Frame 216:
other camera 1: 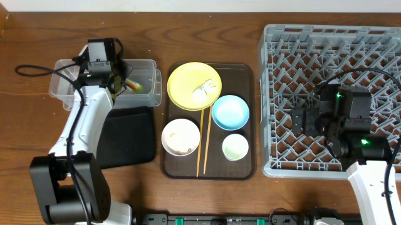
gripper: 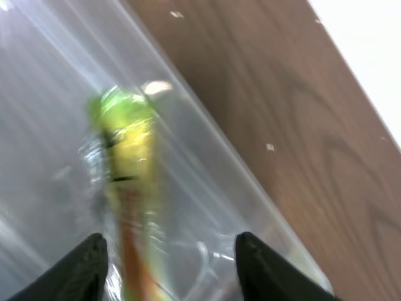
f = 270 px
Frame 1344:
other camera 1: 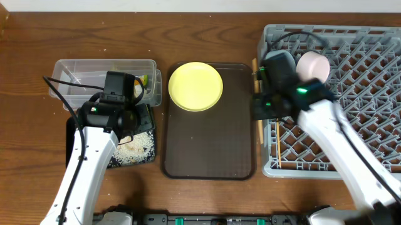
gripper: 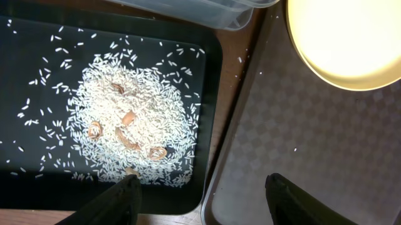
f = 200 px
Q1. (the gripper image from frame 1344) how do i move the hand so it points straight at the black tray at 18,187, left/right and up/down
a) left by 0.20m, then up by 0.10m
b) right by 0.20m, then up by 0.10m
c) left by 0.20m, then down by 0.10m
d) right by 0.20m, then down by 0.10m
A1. c

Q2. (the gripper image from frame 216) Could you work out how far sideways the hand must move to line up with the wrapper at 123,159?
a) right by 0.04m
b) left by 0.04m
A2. b

